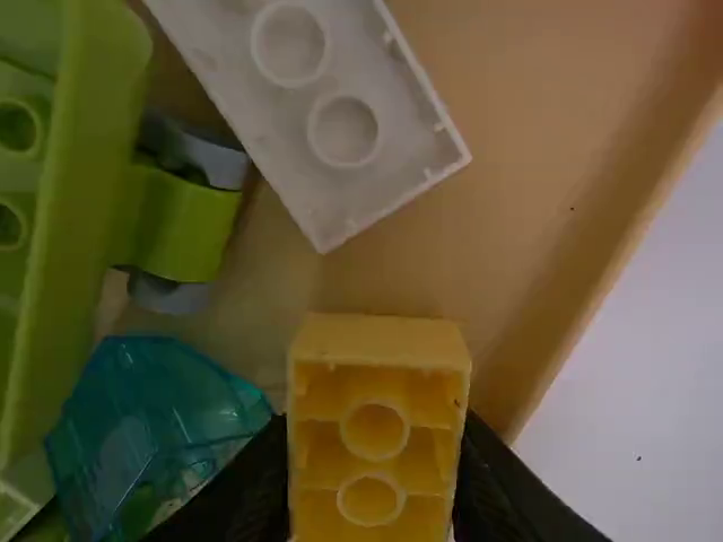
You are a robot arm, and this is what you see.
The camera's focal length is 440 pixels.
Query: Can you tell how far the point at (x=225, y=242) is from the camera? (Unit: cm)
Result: approximately 8.2 centimeters
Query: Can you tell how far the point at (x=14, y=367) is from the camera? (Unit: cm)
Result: approximately 5.3 centimeters
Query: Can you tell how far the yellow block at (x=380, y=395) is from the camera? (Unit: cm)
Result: approximately 7.6 centimeters
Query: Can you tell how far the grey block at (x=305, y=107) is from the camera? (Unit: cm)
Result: approximately 7.5 centimeters
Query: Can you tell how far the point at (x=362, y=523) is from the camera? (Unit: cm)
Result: approximately 7.9 centimeters
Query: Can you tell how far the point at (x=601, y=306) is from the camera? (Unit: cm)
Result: approximately 9.9 centimeters
